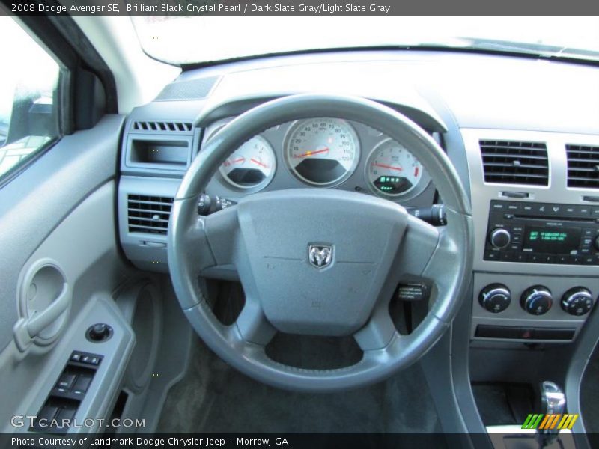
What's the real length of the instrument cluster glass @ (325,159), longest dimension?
0.312 m
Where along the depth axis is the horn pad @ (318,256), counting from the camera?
0.807 m
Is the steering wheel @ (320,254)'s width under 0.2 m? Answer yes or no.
no
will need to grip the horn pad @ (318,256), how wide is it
0.202 m
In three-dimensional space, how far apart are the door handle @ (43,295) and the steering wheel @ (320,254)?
0.397 m
